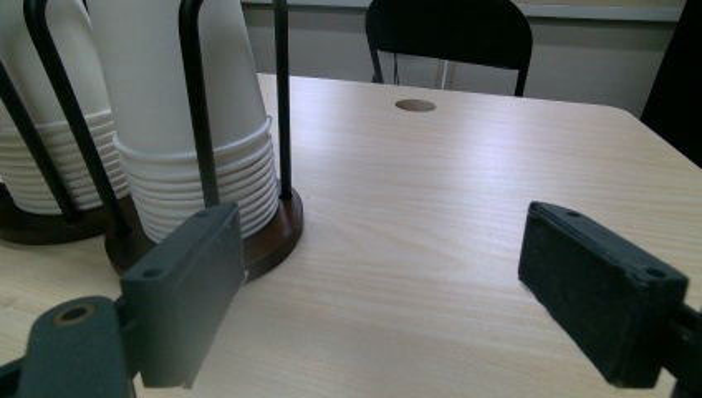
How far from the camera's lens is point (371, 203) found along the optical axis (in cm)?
24.5

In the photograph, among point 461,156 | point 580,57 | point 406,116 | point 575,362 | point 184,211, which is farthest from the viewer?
point 580,57

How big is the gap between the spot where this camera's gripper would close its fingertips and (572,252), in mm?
57

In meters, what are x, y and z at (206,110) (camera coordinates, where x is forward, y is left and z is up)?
(0.139, 0.056, 0.034)

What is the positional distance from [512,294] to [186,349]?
0.156 meters

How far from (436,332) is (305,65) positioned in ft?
5.165

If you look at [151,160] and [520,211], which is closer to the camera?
[151,160]

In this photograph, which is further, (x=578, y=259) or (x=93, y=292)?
(x=93, y=292)

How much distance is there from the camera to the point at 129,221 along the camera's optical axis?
200mm

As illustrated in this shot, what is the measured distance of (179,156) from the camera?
0.156m

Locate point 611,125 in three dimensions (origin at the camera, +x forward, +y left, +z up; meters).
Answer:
(0.387, -0.283, 0.079)

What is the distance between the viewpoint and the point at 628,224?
22.9cm

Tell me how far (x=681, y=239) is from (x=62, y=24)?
36.5 cm

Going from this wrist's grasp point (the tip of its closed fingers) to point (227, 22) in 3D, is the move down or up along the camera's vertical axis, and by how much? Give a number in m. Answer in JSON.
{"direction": "up", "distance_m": 0.080}

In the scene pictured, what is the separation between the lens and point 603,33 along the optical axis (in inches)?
48.72

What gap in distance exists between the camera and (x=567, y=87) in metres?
1.349

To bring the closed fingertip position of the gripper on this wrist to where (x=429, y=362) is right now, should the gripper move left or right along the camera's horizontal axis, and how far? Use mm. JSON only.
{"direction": "right", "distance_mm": 23}

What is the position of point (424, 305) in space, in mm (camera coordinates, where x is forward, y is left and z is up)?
(170, -35, -51)

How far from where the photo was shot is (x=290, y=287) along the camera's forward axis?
0.584 ft

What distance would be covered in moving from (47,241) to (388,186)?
0.210 m

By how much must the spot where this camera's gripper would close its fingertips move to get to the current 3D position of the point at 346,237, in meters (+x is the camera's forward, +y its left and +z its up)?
(0.100, 0.011, -0.017)

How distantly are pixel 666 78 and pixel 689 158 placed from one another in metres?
0.254

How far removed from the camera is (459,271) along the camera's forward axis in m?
0.190

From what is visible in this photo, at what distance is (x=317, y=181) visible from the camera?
10.58 inches

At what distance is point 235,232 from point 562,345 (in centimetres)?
14.3

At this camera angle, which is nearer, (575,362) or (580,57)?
(575,362)

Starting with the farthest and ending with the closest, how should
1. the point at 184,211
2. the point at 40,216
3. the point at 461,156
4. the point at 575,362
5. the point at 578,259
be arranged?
the point at 461,156 → the point at 40,216 → the point at 184,211 → the point at 575,362 → the point at 578,259
